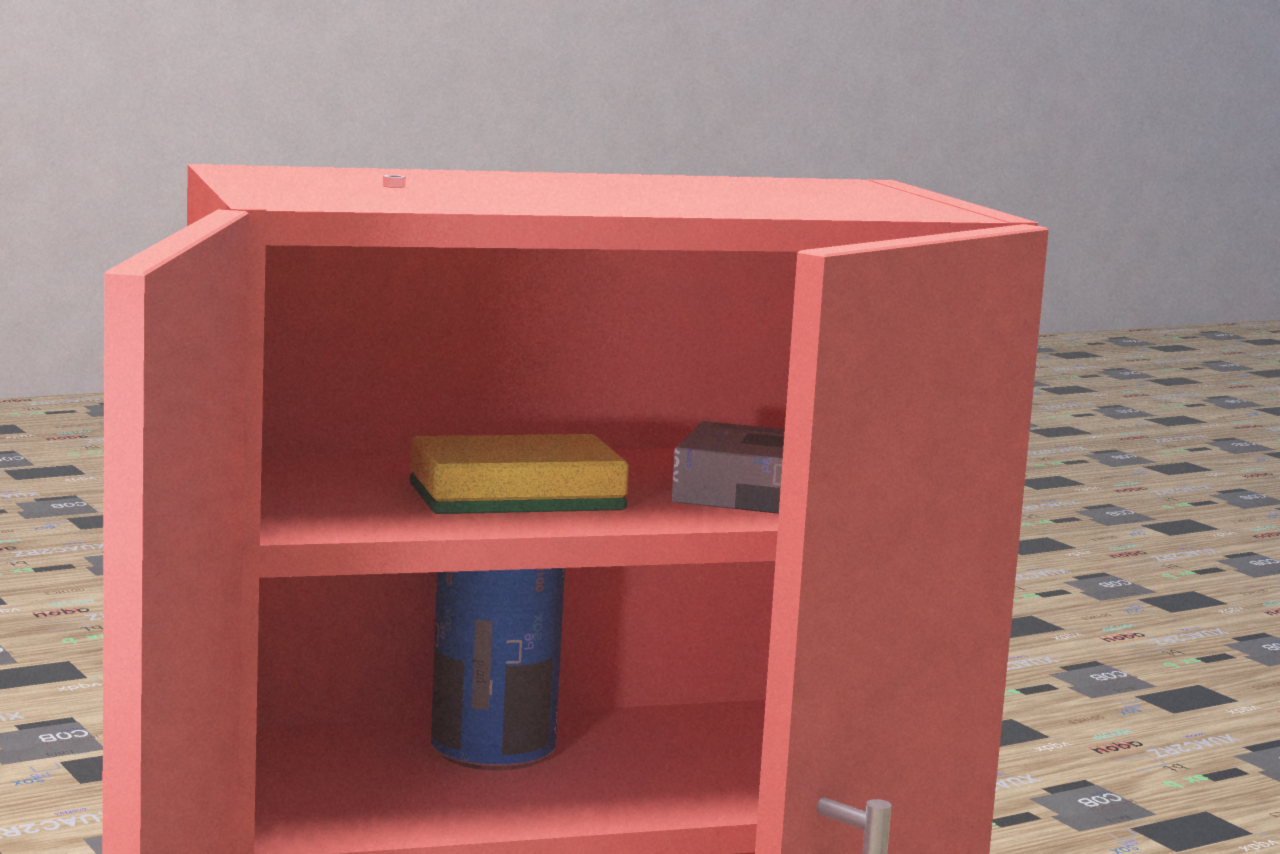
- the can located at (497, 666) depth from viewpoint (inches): 44.7
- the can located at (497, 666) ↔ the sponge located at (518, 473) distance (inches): 4.7
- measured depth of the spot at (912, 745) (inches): 41.3
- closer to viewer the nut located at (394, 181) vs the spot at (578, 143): nut located at (394, 181)
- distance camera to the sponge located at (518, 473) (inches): 42.1
